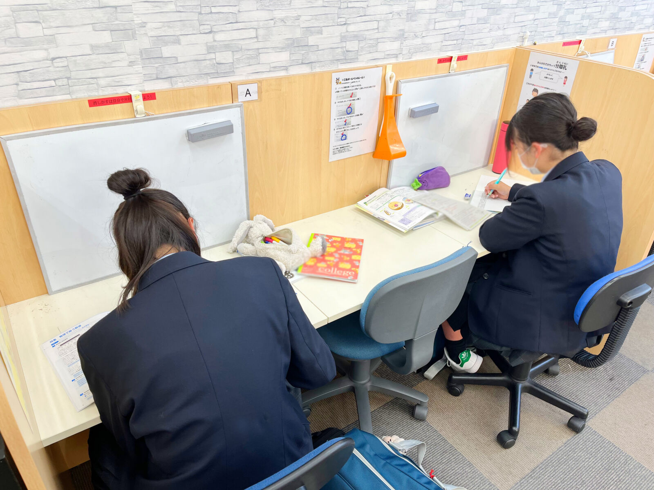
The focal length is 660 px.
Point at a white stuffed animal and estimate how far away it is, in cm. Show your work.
Position in the image: (275, 251)
Endpoints: (235, 234), (321, 255)
Apparent size = sqrt((321 - 235)^2 + (255 - 234)^2) = 89 px
True size: about 26.5 cm
Distance = focal length * true size / apparent size = 660 * 26.5 / 89 = 196.5 cm
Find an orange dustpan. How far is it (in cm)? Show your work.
Position in the image: (389, 134)
Endpoints: (389, 159), (390, 95)
Apparent size = sqrt((390 - 389)^2 + (159 - 95)^2) = 64 px
True size: about 21.3 cm
Distance = focal length * true size / apparent size = 660 * 21.3 / 64 = 219.7 cm
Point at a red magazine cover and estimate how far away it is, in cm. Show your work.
Position in the image: (335, 259)
Endpoints: (297, 270), (362, 249)
Apparent size = sqrt((362 - 297)^2 + (270 - 249)^2) = 68 px
True size: about 20.2 cm
Distance = focal length * true size / apparent size = 660 * 20.2 / 68 = 196.1 cm
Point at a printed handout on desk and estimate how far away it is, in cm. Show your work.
Position in the image: (71, 361)
Endpoints: (70, 330), (78, 411)
Apparent size = sqrt((78 - 70)^2 + (411 - 330)^2) = 81 px
True size: about 19.7 cm
Distance = focal length * true size / apparent size = 660 * 19.7 / 81 = 160.5 cm
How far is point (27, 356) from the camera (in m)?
1.613
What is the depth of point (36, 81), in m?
1.587
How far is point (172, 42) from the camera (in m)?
1.711
